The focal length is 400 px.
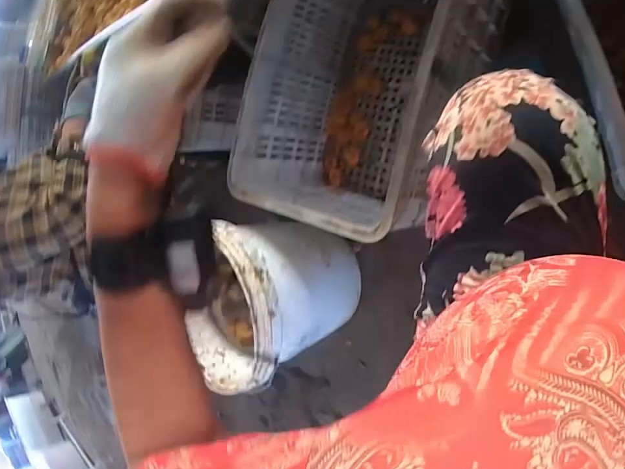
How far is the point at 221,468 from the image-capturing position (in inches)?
7.69

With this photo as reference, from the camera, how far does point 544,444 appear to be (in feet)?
0.37

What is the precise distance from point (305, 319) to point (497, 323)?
0.59 metres

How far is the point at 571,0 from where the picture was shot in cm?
34.9

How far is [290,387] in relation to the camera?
114.6 centimetres

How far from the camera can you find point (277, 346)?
66.4cm

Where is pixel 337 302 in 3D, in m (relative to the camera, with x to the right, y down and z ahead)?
(0.052, 0.142, 0.837)

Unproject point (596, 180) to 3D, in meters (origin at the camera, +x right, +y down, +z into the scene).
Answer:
(0.218, -0.049, 0.254)

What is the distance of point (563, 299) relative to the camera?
0.15 metres

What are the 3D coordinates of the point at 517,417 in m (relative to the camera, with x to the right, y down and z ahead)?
(0.075, 0.071, 0.126)

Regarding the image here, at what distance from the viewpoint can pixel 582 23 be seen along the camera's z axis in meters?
0.35

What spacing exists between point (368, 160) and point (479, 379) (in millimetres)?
739

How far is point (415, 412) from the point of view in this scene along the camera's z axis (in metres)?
0.16

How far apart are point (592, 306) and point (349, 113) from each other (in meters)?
0.78

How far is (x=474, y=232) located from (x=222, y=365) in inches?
26.65

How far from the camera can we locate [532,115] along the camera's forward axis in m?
0.24

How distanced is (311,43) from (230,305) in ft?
1.92
